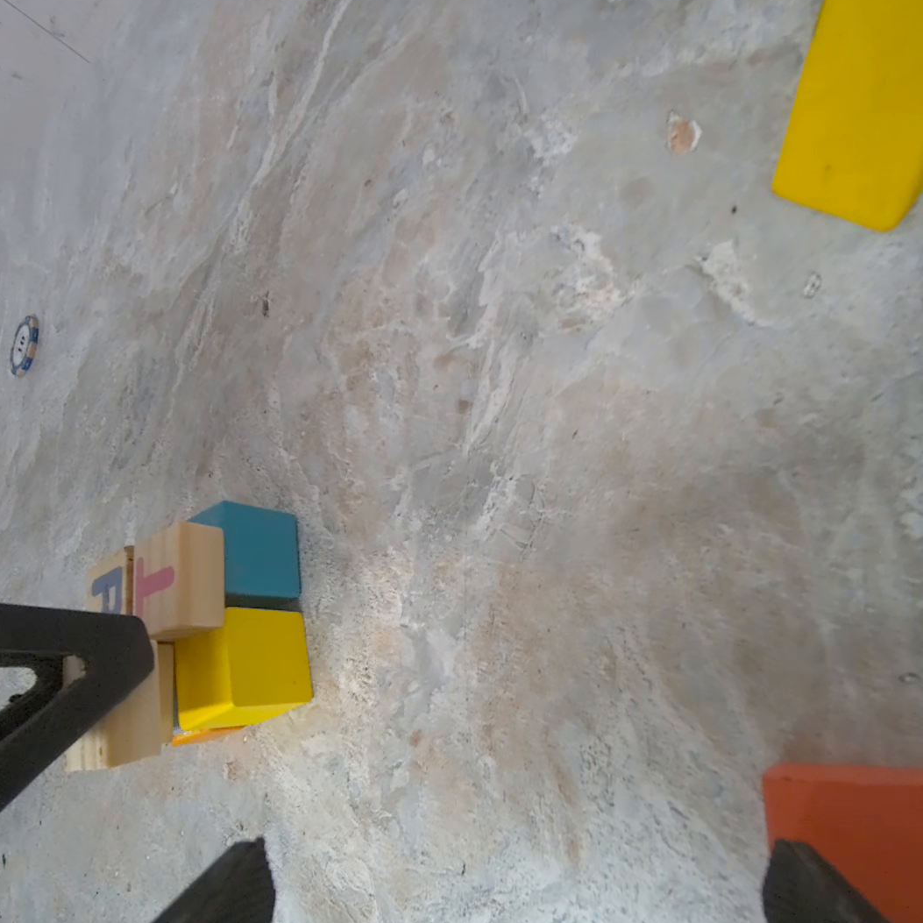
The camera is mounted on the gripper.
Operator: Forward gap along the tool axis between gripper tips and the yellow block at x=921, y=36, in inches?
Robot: 2.6 in.
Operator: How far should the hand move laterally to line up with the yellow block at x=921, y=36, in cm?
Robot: 7.3 cm to the right.
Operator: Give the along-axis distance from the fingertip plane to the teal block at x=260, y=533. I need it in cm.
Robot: 12.3 cm.
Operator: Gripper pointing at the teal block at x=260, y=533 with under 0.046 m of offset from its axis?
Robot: No.
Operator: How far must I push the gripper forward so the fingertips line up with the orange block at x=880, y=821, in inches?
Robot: 0.2 in.
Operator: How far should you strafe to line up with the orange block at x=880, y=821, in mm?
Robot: 62 mm to the right.
